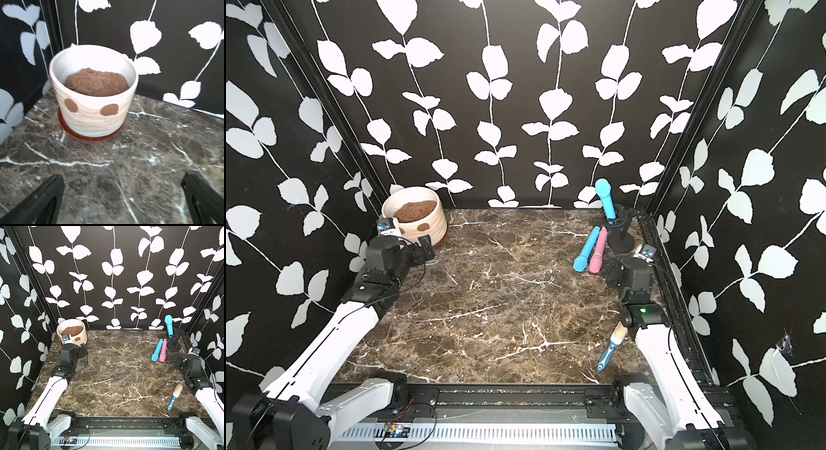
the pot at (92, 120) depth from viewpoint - 280 millimetres
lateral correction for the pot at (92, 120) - left
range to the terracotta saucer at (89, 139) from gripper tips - 263 millimetres
